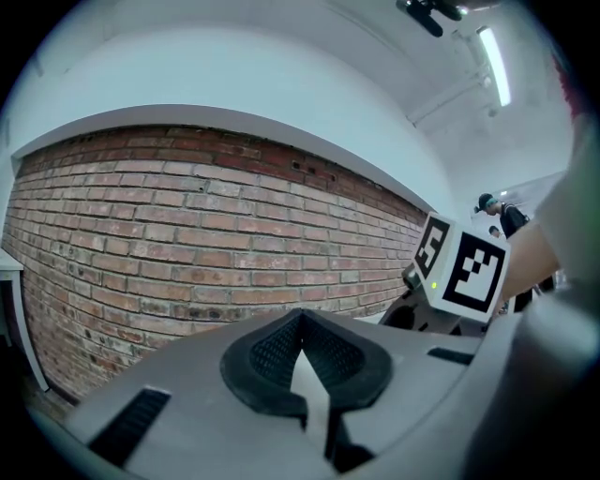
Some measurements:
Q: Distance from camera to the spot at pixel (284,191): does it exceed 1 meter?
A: Nope.
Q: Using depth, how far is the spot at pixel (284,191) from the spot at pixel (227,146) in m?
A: 0.300 meters.
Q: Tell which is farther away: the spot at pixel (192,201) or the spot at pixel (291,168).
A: The spot at pixel (291,168).
